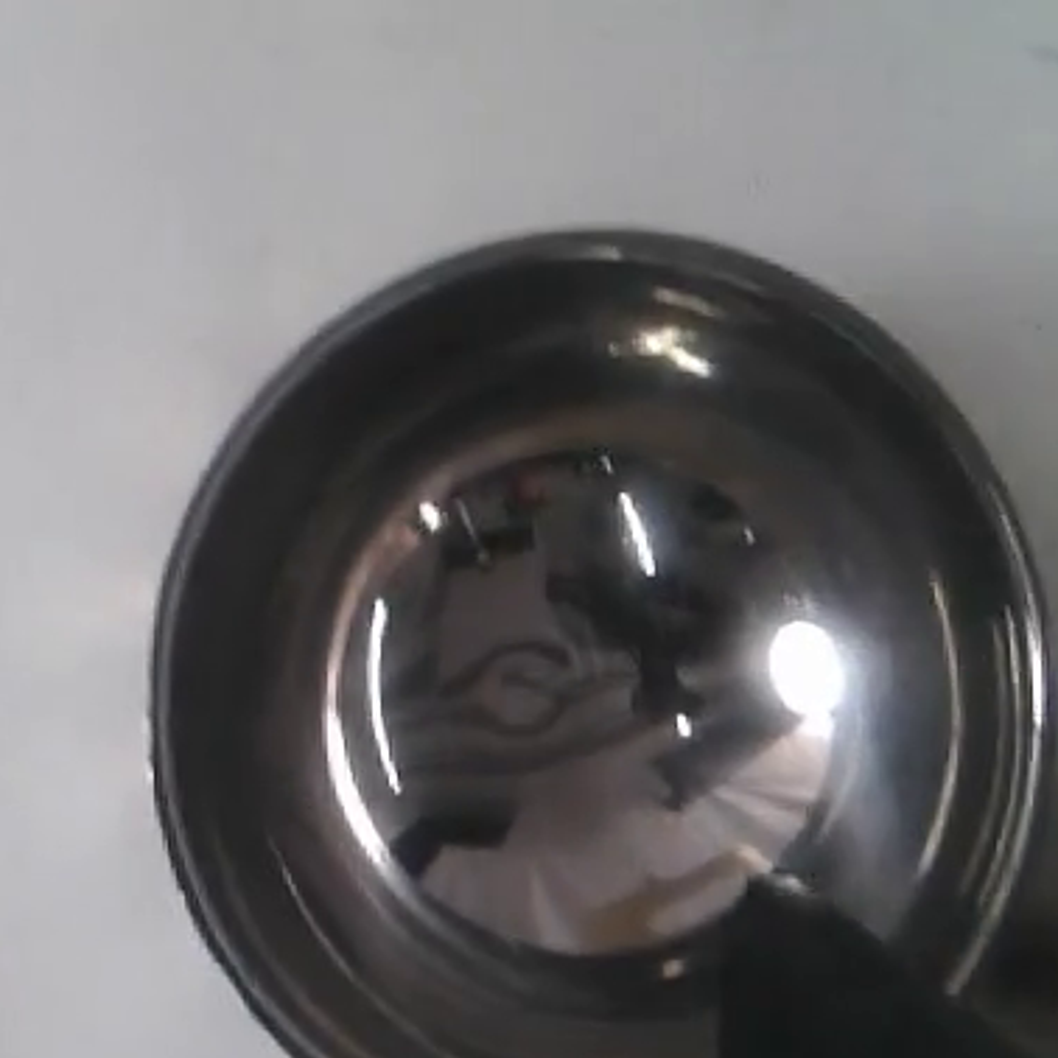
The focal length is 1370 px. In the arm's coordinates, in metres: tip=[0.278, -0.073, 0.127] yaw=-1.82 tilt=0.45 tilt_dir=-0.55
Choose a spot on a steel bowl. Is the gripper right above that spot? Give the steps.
Steel bowl: at (603, 594)
Going straight down, the gripper lands at: (290, 887)
Error right in the picture ≈ 0.044 m
Error up in the picture ≈ 0.039 m
Picture right, in the arm's axes = (cos(yaw), sin(yaw)) = (cos(-1.82), sin(-1.82)) = (-0.247, -0.969)
Picture up, in the arm's axes = (-sin(yaw), cos(yaw)) = (0.969, -0.247)
Move = error right × picture right + error up × picture up = 0.044 × (-0.247, -0.969) + 0.039 × (0.969, -0.247) = (0.027, -0.052) m
New position = tip + move = (0.278, -0.073) + (0.027, -0.052) = (0.305, -0.125) m
Length of the move = √(0.027² + (-0.052)²) = 0.059 m
Lined up (within 0.02 m)? 0.059 ≥ 0.02, so no
